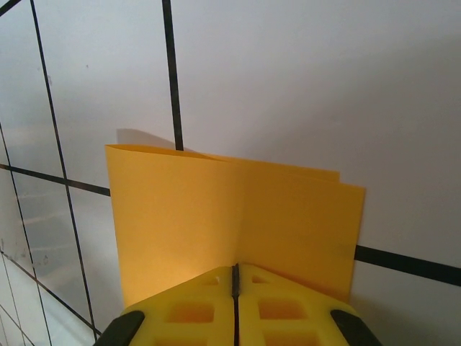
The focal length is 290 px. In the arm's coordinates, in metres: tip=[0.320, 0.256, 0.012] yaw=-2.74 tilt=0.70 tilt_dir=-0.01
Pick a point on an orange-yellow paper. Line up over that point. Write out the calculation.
Orange-yellow paper: pixel (194, 213)
Where the gripper would land: (240, 278)
Gap right in the image ~ -0.016 m
Gap up in the image ~ 0.021 m
Image right, in the arm's axes = (cos(yaw), sin(yaw)) = (cos(-2.74), sin(-2.74)) = (-0.920, -0.391)
Image up, in the arm's axes = (-sin(yaw), cos(yaw)) = (0.391, -0.920)
Move = gap right * image right + gap up * image up = -0.016 * (-0.920, -0.391) + 0.021 * (0.391, -0.920) = (0.023, -0.013) m
Goal = tip + move = (0.320, 0.256) + (0.023, -0.013) = (0.343, 0.243) m
Length of the move = sqrt(0.023**2 + (-0.013)**2) = 0.026 m
Lined up before the move (within 0.02 m)? 0.026 >= 0.02, so no
